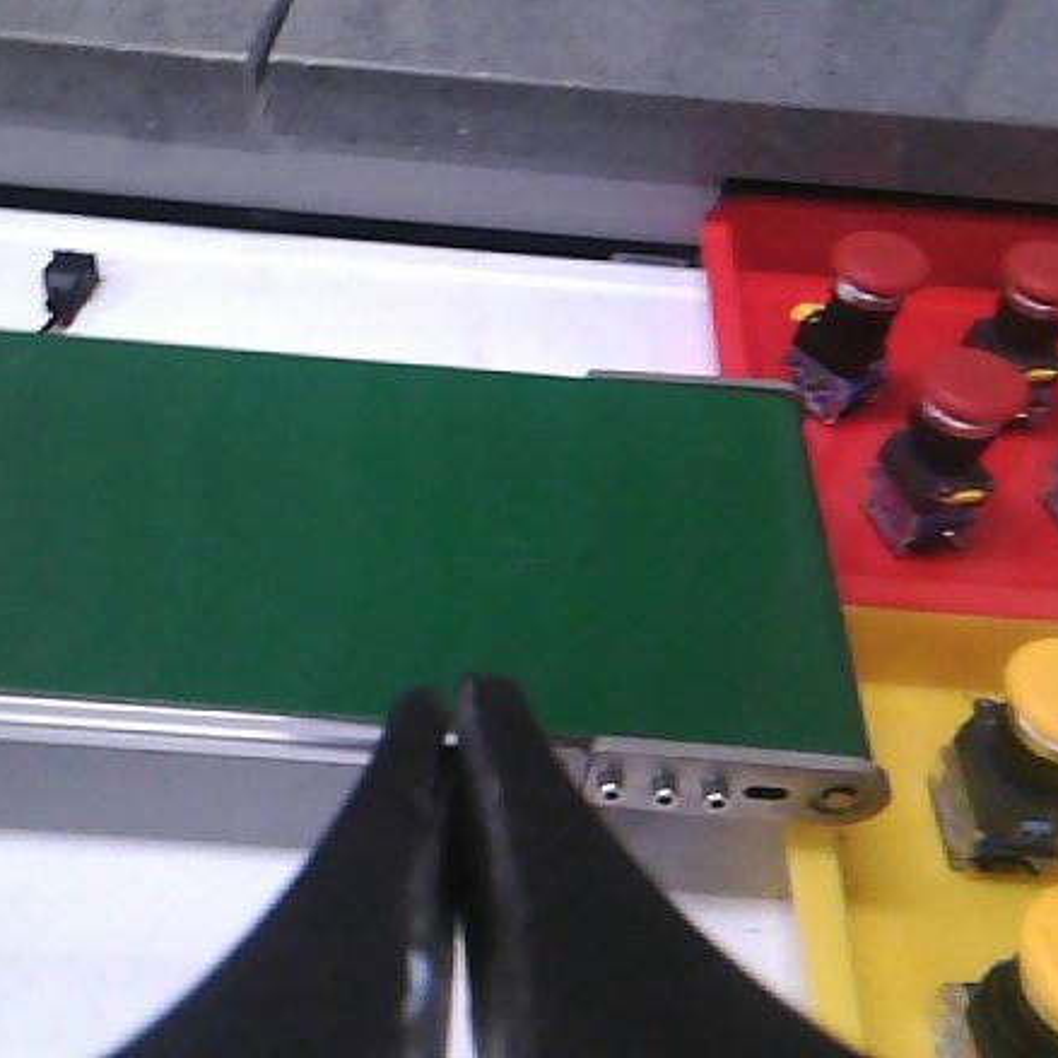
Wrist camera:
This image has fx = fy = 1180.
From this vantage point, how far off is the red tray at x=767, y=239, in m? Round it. ~0.58 metres
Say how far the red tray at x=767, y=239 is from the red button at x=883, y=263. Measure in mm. ~117 millimetres
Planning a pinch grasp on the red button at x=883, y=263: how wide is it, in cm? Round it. ~4 centimetres
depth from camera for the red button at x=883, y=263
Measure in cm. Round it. ~47 centimetres
